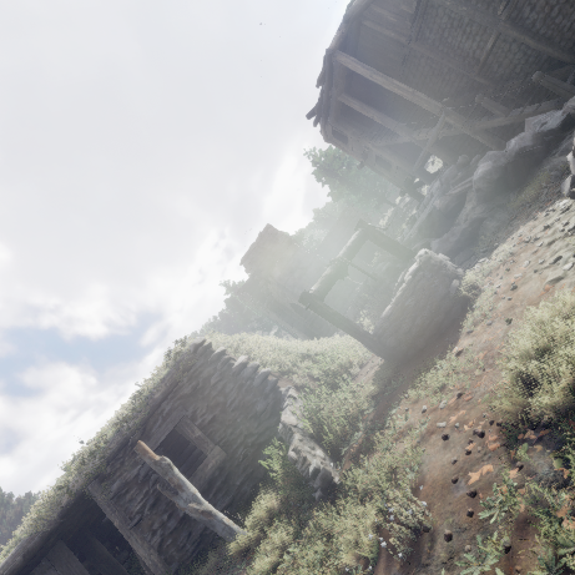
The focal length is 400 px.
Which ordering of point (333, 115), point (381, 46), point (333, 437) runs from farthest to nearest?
1. point (333, 115)
2. point (381, 46)
3. point (333, 437)

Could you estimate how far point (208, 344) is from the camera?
841cm

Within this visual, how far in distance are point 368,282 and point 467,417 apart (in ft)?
28.9

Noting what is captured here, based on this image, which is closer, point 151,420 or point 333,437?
point 333,437

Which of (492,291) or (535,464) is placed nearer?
(535,464)

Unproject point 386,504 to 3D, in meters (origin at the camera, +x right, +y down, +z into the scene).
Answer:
(0.89, 1.93, 3.76)

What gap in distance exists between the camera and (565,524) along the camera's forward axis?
2282 mm

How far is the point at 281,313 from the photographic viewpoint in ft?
105

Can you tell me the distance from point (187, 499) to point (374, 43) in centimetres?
1838

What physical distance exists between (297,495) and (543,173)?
7.01 metres

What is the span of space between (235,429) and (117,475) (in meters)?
2.53

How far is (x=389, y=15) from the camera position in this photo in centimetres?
1516

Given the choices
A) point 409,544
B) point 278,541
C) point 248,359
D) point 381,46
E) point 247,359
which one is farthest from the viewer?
point 381,46

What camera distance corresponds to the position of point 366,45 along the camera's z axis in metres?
17.3

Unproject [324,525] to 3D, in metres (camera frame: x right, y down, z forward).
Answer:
(0.39, 2.47, 4.42)

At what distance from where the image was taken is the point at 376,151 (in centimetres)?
2003

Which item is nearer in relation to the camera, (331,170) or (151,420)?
(151,420)

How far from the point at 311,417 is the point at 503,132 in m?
16.4

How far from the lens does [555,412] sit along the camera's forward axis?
2821 millimetres

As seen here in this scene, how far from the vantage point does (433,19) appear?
46.6ft

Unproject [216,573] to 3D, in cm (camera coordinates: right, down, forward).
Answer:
(-106, 425, 643)

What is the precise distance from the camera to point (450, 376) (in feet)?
15.2

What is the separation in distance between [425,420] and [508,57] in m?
15.0
